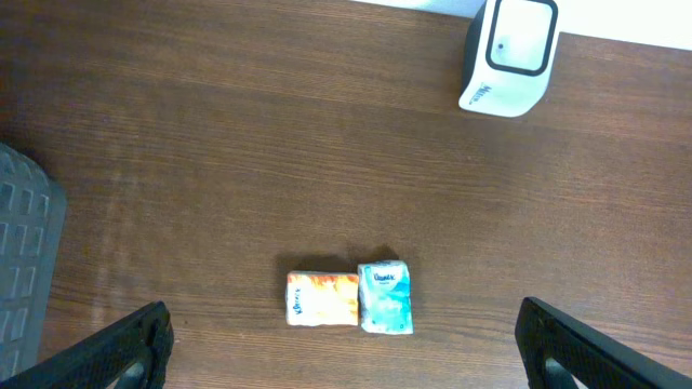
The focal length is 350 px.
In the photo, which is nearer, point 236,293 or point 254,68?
point 236,293

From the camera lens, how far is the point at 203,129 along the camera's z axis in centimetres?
41.8

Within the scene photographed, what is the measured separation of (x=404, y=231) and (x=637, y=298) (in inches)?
11.79

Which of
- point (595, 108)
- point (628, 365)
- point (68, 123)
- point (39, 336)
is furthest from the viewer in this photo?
point (595, 108)

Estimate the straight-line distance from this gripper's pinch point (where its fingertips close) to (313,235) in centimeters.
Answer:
31.2

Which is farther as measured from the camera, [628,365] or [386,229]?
[386,229]

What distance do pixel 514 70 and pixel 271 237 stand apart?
333 mm

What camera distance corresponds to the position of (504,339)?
0.400 meters

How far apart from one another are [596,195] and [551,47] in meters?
0.197

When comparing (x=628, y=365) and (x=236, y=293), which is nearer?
(x=628, y=365)

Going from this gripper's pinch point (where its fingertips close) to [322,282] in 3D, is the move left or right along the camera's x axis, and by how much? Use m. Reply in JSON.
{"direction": "left", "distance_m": 0.025}

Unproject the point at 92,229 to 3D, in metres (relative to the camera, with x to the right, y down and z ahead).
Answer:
(-0.281, 0.037, 0.383)

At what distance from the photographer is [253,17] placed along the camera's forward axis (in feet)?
1.487

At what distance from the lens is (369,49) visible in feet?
1.507

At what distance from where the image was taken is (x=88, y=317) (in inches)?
14.35

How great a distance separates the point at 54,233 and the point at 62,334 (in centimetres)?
10.4

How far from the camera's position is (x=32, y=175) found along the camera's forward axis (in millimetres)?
323

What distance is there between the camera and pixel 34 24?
1.393ft

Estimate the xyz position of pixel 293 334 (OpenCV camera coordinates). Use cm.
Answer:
(-5.9, 15.1, 38.0)

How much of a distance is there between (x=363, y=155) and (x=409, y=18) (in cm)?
20.5

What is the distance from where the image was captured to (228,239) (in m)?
0.395

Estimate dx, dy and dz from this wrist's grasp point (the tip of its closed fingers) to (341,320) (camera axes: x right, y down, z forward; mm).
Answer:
(-6, 94, 265)

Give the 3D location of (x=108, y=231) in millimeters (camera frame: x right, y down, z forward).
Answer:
(-264, 40, 384)

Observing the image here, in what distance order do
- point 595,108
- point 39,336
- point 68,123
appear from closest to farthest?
point 39,336
point 68,123
point 595,108

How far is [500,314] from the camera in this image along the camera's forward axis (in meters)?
0.406

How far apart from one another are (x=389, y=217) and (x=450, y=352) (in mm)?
166

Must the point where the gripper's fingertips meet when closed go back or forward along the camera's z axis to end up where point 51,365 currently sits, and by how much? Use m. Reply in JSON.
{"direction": "back", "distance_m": 0.031}
